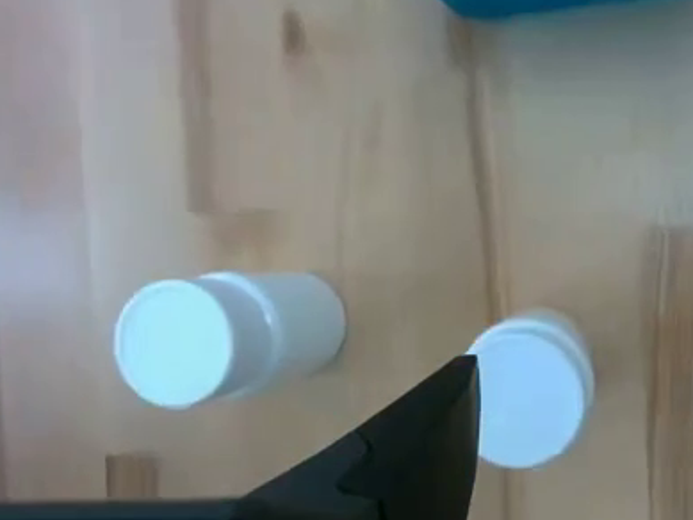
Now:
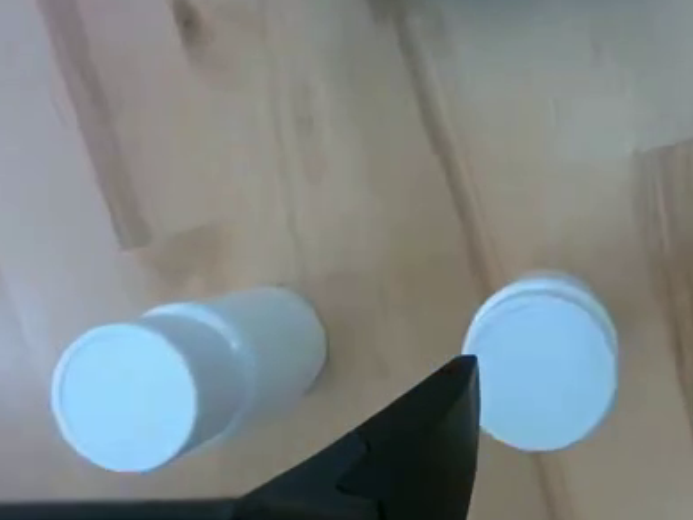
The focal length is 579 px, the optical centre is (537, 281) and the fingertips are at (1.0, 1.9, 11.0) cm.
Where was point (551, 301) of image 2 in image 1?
[543, 345]
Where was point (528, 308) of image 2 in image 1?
[522, 345]
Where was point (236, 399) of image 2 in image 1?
[260, 365]
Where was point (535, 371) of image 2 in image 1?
[516, 398]
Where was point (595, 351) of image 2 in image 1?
[570, 393]
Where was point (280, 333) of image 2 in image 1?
[308, 317]
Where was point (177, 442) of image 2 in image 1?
[206, 390]
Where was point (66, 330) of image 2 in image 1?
[126, 272]
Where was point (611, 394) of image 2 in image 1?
[577, 432]
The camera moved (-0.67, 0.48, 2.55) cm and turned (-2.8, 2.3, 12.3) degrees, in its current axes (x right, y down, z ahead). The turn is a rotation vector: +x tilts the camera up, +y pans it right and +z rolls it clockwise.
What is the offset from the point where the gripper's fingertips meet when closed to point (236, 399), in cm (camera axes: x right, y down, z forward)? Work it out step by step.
Same point in image 1: (260, 365)
Lens distortion: small, but there's too little parallax to triangulate reliably
Depth by eye ~ 15.9 cm
Right of the camera = (x - centre x) * depth / focal length = (236 - 537) * 15.9 / 579 = -8.3 cm
Down from the camera = (y - centre y) * depth / focal length = (399 - 281) * 15.9 / 579 = 3.2 cm
Offset = (right, down, depth) - fingertips = (-8.3, 3.2, 15.9) - (1.0, 1.9, 11.0) = (-9.3, 1.3, 4.9) cm
Would the fingertips close on that exact spot? no
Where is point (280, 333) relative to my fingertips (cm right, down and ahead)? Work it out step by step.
Same point in image 1: (308, 317)
Lens distortion: small
Corrected for the turn = (308, 317) rotated by (2.8, -2.3, -12.3) degrees = (292, 340)
Disparity in x = 292 - 280 = 12 px
Pixels from centre = 292 - 537 = -245 px
Depth = (focal length * move right - pixels from centre * move ahead) / disparity = (579 * (-0.67) - (-245) * 2.55) / 12 = (-387.93 - (-624.75)) / 12 = 236.82 / 12 = 19.7 cm
Right of the camera = (x - centre x) * depth / focal length = (280 - 537) * 19.7 / 579 = -8.7 cm
Down from the camera = (y - centre y) * depth / focal length = (333 - 281) * 19.7 / 579 = 1.8 cm
Offset = (right, down, depth) - fingertips = (-8.7, 1.8, 19.7) - (1.0, 1.9, 11.0) = (-9.7, -0.1, 8.7) cm
Would the fingertips close on that exact spot? no
